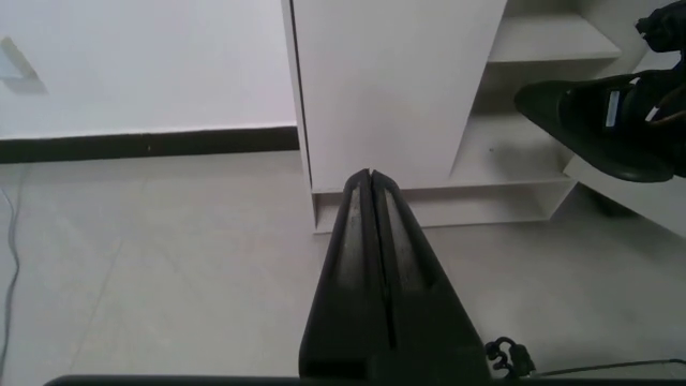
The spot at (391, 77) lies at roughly 369 mm from the camera.
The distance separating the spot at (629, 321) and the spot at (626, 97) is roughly 413 mm.
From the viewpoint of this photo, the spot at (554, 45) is 442 mm away.
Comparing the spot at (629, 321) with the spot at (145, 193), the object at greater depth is the spot at (145, 193).
